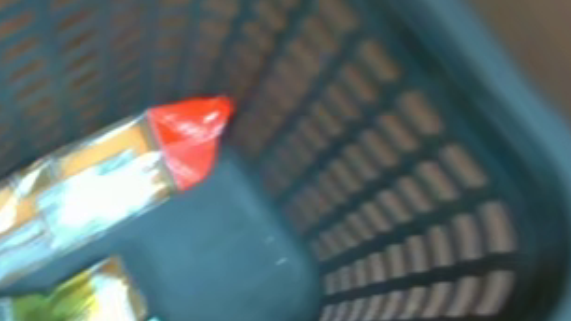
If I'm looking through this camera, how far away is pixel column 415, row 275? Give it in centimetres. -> It's roughly 38.0 centimetres from the lens.
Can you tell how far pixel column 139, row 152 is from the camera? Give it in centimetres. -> Maybe 44.0 centimetres.
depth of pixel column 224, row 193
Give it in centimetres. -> Maybe 50.4 centimetres.
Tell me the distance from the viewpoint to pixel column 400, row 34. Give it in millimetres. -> Roughly 309 millimetres.
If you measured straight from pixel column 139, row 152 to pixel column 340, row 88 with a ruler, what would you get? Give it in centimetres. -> 16.2 centimetres or so.
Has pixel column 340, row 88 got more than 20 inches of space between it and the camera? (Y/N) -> N
